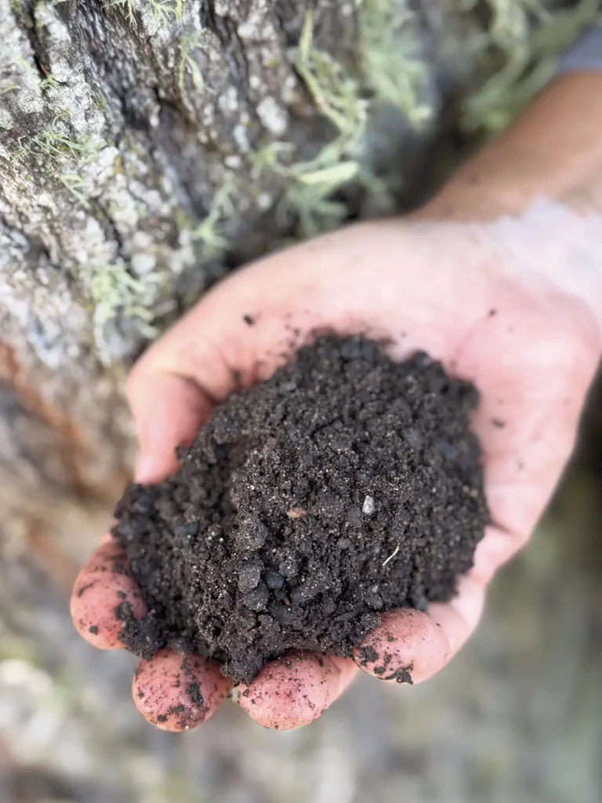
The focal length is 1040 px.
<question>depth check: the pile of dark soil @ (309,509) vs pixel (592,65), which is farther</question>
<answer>pixel (592,65)</answer>
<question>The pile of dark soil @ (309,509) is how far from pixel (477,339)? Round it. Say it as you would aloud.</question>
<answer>seven centimetres</answer>
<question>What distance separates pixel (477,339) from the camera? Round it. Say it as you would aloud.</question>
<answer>twenty-five centimetres</answer>
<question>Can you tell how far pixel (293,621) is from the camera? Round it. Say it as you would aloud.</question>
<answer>twenty centimetres</answer>
